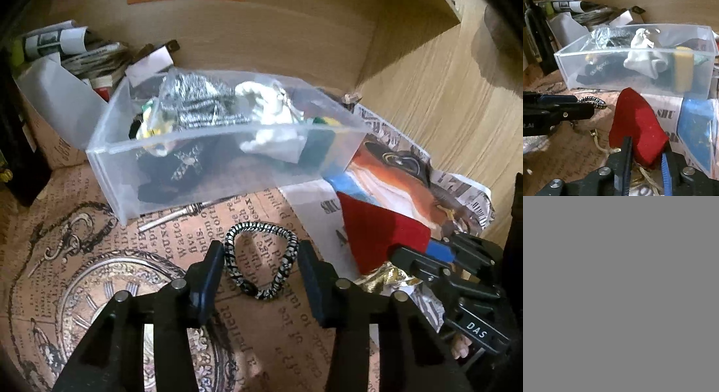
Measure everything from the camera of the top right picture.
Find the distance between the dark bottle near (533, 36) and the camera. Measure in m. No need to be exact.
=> 0.32 metres
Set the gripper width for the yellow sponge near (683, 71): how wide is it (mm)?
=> 25 millimetres
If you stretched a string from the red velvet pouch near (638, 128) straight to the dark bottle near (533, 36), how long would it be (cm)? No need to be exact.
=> 41 centimetres
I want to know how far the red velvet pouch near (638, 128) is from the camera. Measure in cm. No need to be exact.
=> 12 centimetres
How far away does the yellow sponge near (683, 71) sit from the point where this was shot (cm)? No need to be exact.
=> 19 centimetres
